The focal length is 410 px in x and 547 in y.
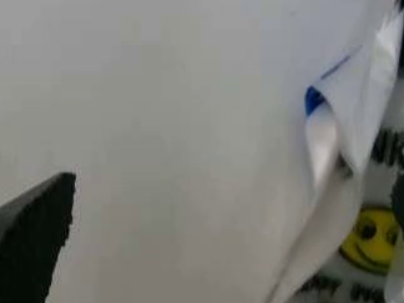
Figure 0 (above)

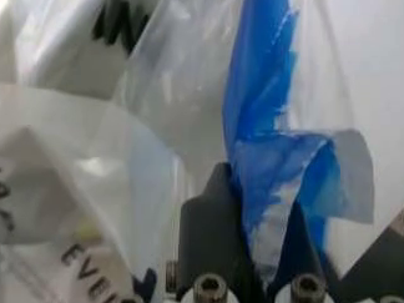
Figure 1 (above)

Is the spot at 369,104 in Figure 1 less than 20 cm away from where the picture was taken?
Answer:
no
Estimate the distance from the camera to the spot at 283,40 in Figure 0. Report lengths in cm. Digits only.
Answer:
47.2
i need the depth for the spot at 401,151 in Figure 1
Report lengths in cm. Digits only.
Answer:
55.4
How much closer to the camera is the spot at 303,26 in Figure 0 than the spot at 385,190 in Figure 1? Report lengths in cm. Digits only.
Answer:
12.8
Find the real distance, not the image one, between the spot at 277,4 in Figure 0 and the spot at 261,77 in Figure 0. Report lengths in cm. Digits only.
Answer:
6.3
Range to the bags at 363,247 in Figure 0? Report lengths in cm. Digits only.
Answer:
49.3
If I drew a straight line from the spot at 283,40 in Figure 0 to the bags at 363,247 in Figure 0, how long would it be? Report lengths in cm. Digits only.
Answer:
21.2
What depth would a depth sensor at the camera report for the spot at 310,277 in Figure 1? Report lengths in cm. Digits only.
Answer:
9.2
